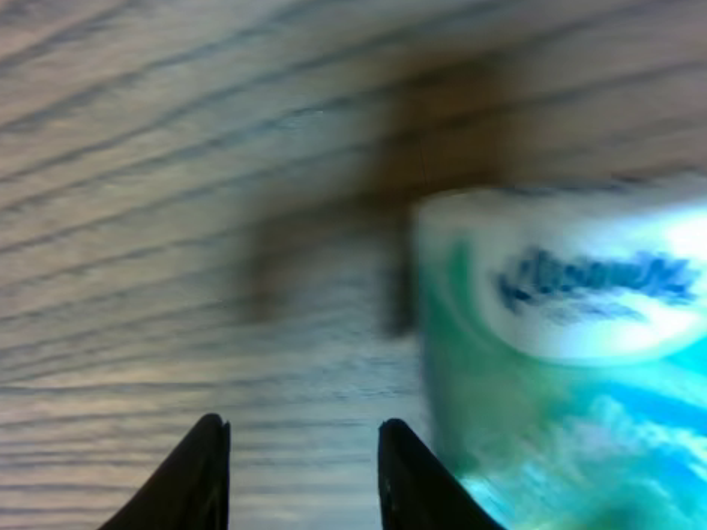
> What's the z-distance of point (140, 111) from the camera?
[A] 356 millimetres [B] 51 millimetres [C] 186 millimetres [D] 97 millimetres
D
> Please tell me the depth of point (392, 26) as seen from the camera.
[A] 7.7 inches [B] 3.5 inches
B
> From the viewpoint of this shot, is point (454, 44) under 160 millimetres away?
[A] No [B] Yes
B
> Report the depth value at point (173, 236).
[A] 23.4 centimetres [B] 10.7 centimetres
B
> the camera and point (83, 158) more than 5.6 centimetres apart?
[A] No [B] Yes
B
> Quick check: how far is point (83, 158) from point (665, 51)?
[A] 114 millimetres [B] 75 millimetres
A
